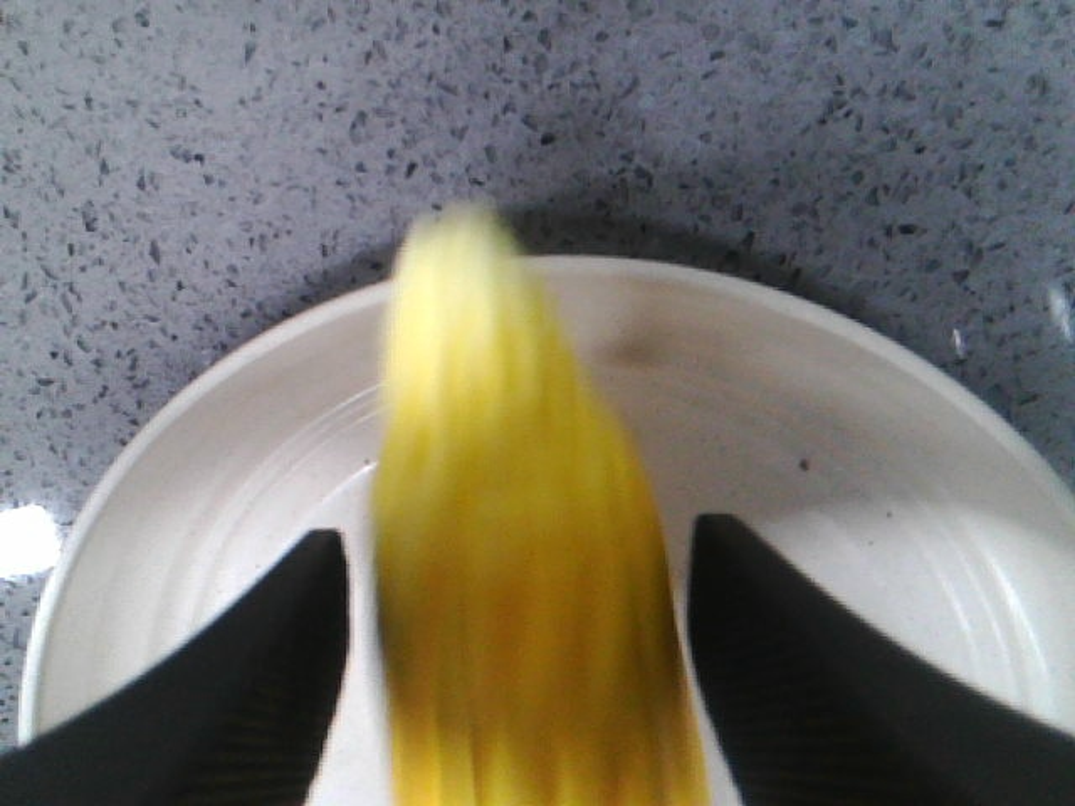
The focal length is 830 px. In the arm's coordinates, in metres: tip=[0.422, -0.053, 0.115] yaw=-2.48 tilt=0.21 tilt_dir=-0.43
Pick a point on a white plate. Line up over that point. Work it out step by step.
White plate: at (778, 415)
Going straight down, the gripper lands at: (522, 573)
Error right in the image ≈ 0.041 m
Error up in the image ≈ 0.018 m
Image right, in the arm's axes = (cos(yaw), sin(yaw)) = (cos(-2.48), sin(-2.48)) = (-0.789, -0.614)
Image up, in the arm's axes = (-sin(yaw), cos(yaw)) = (0.614, -0.789)
Move = error right × image right + error up × image up = 0.041 × (-0.789, -0.614) + 0.018 × (0.614, -0.789) = (-0.021, -0.039) m
New position = tip + move = (0.422, -0.053) + (-0.021, -0.039) = (0.401, -0.092) m
Distance to move = √((-0.021)² + (-0.039)²) = 0.044 m
Lined up already (within 0.02 m)? 0.044 ≥ 0.02, so no
